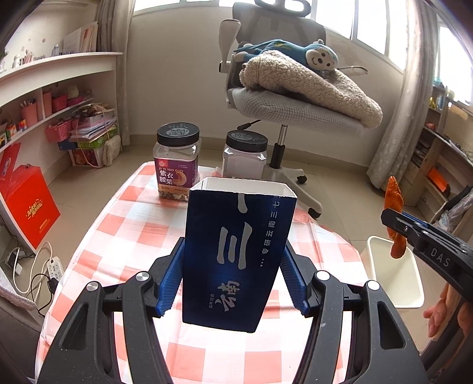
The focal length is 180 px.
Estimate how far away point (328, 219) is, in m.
0.842
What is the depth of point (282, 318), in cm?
23.6
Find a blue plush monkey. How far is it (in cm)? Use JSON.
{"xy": [316, 56], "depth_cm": 39.2}
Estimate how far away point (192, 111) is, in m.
1.127
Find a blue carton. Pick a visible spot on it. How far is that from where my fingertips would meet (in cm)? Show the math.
Where the fingertips would meet: at (232, 243), depth ≈ 13.1 cm
Blue carton: at (239, 221), depth ≈ 9.4 cm
Forward = object depth − fingertip depth = 9.4 − 13.1 = -3.7 cm
Right of the fingertips ≈ 0.3 cm
Down from the fingertips ≈ -2.1 cm
Distance = √(forward² + right² + down²) = √((-3.7)² + 0.3² + (-2.1)²) = 4.3 cm
